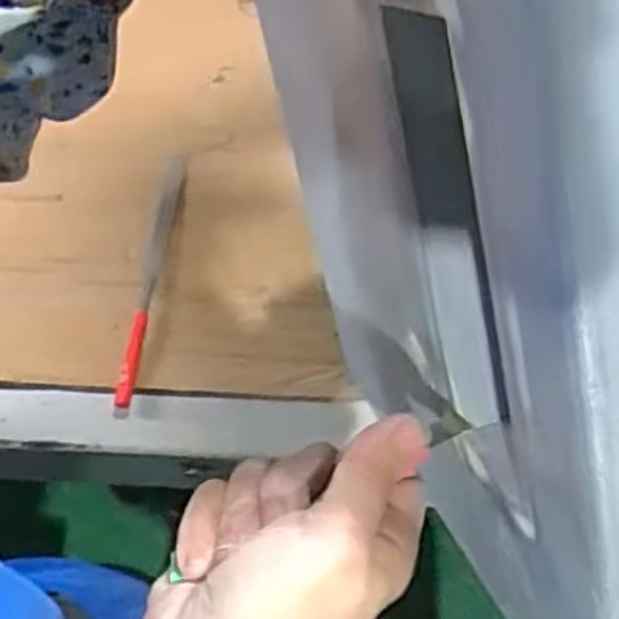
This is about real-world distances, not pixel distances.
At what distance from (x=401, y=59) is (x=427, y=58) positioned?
0.054 feet

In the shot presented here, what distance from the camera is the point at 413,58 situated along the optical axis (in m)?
0.243

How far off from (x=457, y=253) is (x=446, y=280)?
1.2cm

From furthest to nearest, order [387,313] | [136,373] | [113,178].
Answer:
[113,178] → [136,373] → [387,313]

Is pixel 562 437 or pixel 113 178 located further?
pixel 113 178

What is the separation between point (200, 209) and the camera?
0.563 metres

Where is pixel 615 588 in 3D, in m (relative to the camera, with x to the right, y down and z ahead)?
(0.079, 0.072, 0.226)

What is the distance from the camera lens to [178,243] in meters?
0.555

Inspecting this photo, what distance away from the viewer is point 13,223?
568 millimetres

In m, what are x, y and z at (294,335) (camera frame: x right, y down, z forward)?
(-0.009, 0.015, 0.529)

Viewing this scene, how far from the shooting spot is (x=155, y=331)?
53.3cm

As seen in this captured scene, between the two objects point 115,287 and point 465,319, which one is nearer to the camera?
point 465,319

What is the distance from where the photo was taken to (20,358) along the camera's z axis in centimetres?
52.2

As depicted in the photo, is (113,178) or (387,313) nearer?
(387,313)

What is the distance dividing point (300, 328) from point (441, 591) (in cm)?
70.9

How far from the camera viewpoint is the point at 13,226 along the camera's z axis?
56.7cm

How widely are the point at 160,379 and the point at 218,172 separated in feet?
0.469

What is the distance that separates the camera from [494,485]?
292 millimetres

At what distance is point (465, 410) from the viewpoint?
0.312 metres

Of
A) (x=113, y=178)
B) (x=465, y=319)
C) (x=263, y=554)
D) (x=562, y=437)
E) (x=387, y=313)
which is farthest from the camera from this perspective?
(x=113, y=178)

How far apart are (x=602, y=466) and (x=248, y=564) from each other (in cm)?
10.4

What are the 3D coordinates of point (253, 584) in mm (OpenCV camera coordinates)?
(-16, 78, 247)

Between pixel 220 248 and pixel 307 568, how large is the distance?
1.088 feet
